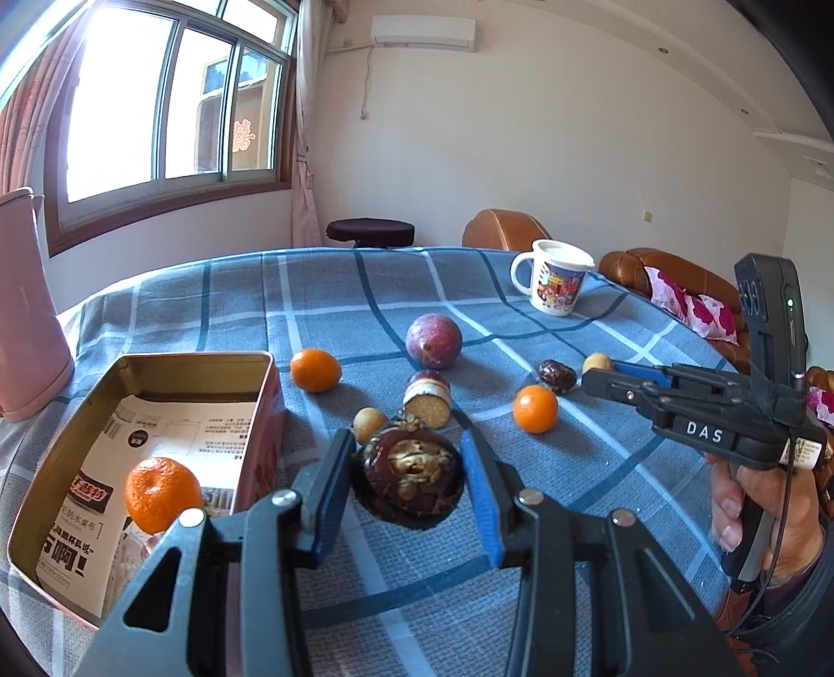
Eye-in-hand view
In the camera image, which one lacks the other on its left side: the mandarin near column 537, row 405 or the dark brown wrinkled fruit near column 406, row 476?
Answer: The dark brown wrinkled fruit
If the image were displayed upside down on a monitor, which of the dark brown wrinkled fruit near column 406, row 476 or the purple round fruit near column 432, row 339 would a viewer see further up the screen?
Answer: The dark brown wrinkled fruit
